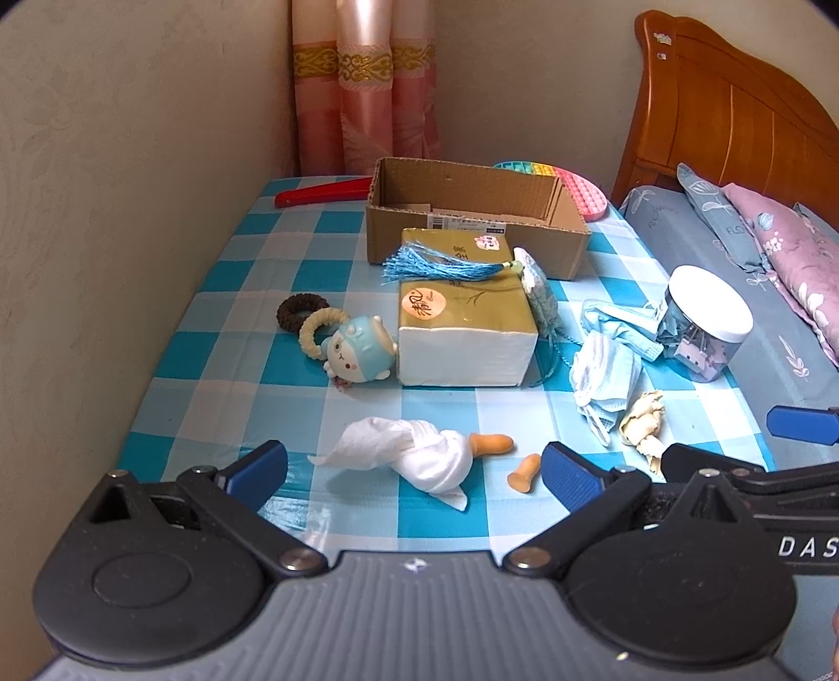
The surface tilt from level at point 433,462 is 33°.
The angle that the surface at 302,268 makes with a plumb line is 90°.
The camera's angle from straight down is 45°.
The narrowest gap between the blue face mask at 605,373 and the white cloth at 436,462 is 9.6 centimeters.
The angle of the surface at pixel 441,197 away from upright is 3°.
